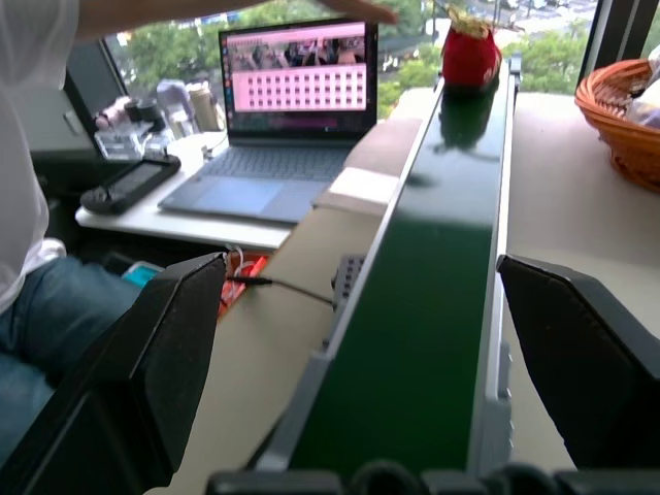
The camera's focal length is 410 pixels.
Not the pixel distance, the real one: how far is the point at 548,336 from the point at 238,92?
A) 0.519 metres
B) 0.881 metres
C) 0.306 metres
B) 0.881 metres
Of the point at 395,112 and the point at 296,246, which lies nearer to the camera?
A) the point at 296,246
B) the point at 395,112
A) the point at 296,246
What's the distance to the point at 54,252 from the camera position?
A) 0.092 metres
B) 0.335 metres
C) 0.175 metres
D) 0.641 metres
D) 0.641 metres
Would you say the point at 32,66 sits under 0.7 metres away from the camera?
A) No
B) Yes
B) Yes
